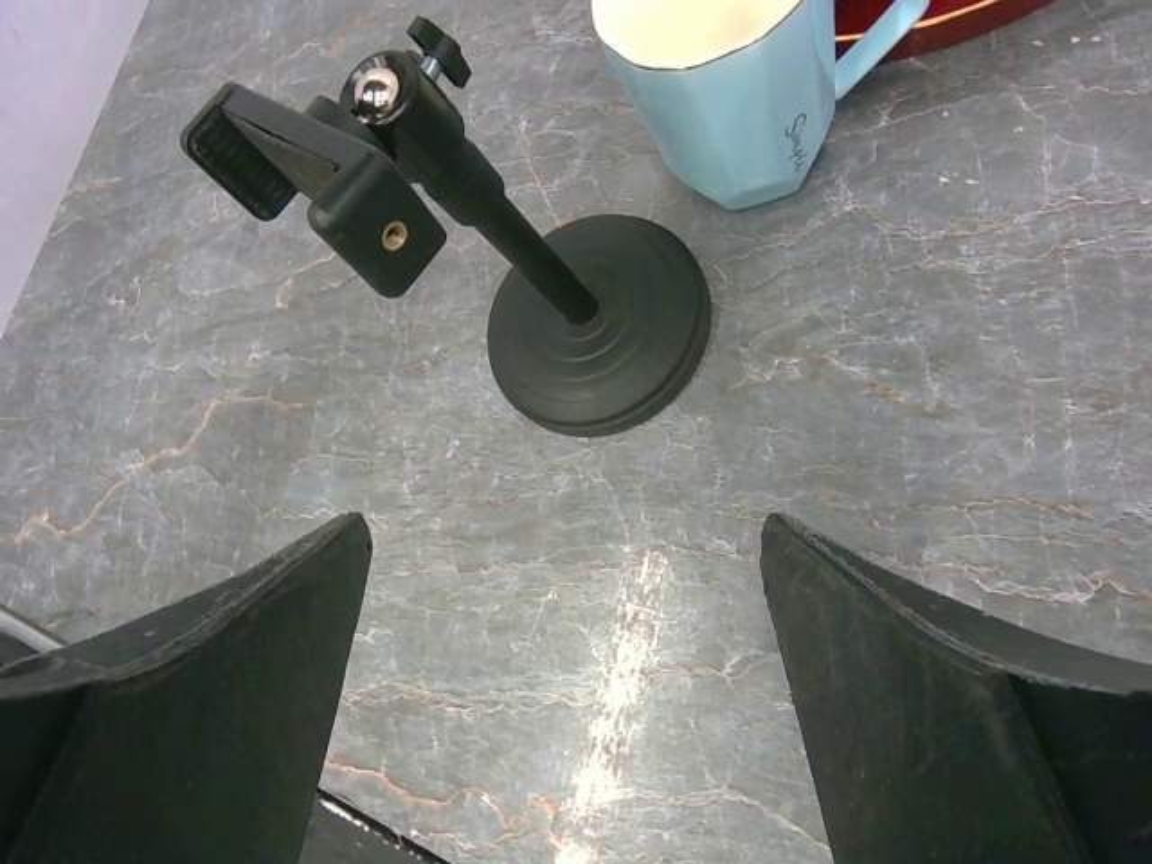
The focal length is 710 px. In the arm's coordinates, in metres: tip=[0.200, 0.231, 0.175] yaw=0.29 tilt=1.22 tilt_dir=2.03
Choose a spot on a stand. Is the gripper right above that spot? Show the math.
Stand: pixel (602, 310)
Spot straight below the gripper: (728, 596)
Error right in the picture: about -0.044 m
Error up in the picture: about 0.130 m
Picture right, in the arm's axes = (cos(yaw), sin(yaw)) = (cos(0.29), sin(0.29)) = (0.958, 0.286)
Picture up, in the arm's axes = (-sin(yaw), cos(yaw)) = (-0.286, 0.958)
Move = error right * picture right + error up * picture up = -0.044 * (0.958, 0.286) + 0.130 * (-0.286, 0.958) = (-0.079, 0.112) m
New position = tip + move = (0.200, 0.231) + (-0.079, 0.112) = (0.121, 0.343) m
Distance to move = sqrt((-0.079)^2 + 0.112^2) = 0.137 m
Lined up (within 0.02 m)? 0.137 >= 0.02, so no
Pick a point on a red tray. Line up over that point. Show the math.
Red tray: pixel (938, 35)
Spot straight below the gripper: (728, 596)
Error right in the picture: about 0.113 m
Error up in the picture: about 0.232 m
Picture right, in the arm's axes = (cos(yaw), sin(yaw)) = (cos(0.29), sin(0.29)) = (0.958, 0.286)
Picture up, in the arm's axes = (-sin(yaw), cos(yaw)) = (-0.286, 0.958)
Move = error right * picture right + error up * picture up = 0.113 * (0.958, 0.286) + 0.232 * (-0.286, 0.958) = (0.042, 0.255) m
New position = tip + move = (0.200, 0.231) + (0.042, 0.255) = (0.242, 0.486) m
Distance to move = sqrt(0.042^2 + 0.255^2) = 0.258 m
Lined up already (within 0.02 m)? 0.258 >= 0.02, so no
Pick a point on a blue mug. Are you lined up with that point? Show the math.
Blue mug: pixel (733, 81)
Spot straight below the gripper: (728, 596)
Error right in the picture: about 0.036 m
Error up in the picture: about 0.162 m
Picture right, in the arm's axes = (cos(yaw), sin(yaw)) = (cos(0.29), sin(0.29)) = (0.958, 0.286)
Picture up, in the arm's axes = (-sin(yaw), cos(yaw)) = (-0.286, 0.958)
Move = error right * picture right + error up * picture up = 0.036 * (0.958, 0.286) + 0.162 * (-0.286, 0.958) = (-0.012, 0.165) m
New position = tip + move = (0.200, 0.231) + (-0.012, 0.165) = (0.188, 0.396) m
Distance to move = sqrt((-0.012)^2 + 0.165^2) = 0.165 m
Lined up (within 0.02 m)? 0.165 >= 0.02, so no
